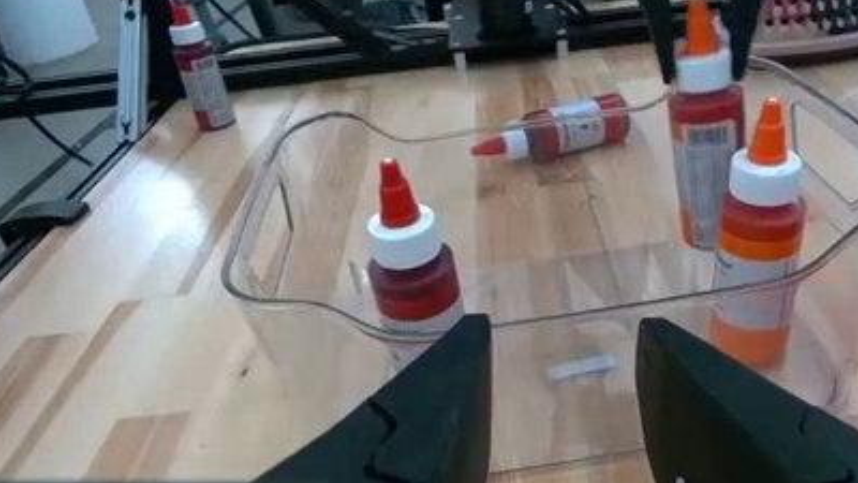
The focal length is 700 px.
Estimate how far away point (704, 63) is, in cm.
30.6
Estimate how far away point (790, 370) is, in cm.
29.3
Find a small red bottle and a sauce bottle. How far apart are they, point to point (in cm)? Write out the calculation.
Small red bottle: at (417, 286), depth ≈ 25.8 cm
Sauce bottle: at (706, 101), depth ≈ 31.3 cm
Difference in the image plane ≈ 14.6 cm
Depth difference = 31.3 − 25.8 = 5.5 cm
Total distance = √(difference in the image plane² + depth difference²) = √(14.6² + 5.5²) = 15.6 cm
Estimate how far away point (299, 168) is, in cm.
56.4
